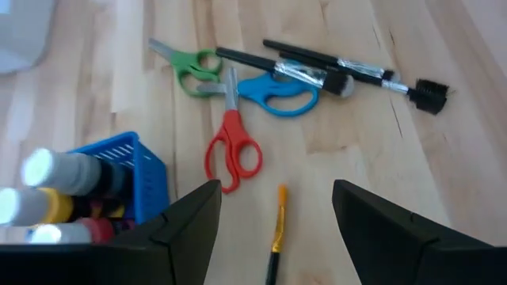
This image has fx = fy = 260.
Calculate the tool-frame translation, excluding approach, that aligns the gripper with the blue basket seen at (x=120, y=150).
5.2 inches to the left / 1.1 inches down

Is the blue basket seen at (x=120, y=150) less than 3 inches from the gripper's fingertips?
no

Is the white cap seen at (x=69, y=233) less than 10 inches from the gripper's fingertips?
yes

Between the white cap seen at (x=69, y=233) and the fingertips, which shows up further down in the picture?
the white cap seen at (x=69, y=233)

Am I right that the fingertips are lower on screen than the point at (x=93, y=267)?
no

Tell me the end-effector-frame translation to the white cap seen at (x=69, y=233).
5.1 inches to the left / 2.1 inches down / 1.5 inches forward

